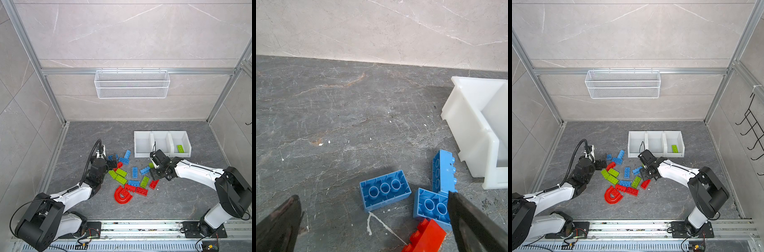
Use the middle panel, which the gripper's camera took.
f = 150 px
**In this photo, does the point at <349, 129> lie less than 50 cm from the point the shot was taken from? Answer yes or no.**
Yes.

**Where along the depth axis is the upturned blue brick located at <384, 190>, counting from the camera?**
20.6 cm.

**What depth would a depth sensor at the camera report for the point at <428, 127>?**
31.2 cm.

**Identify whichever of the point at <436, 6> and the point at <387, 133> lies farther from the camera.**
The point at <436, 6>.

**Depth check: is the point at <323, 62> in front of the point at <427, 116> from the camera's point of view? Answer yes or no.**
No.

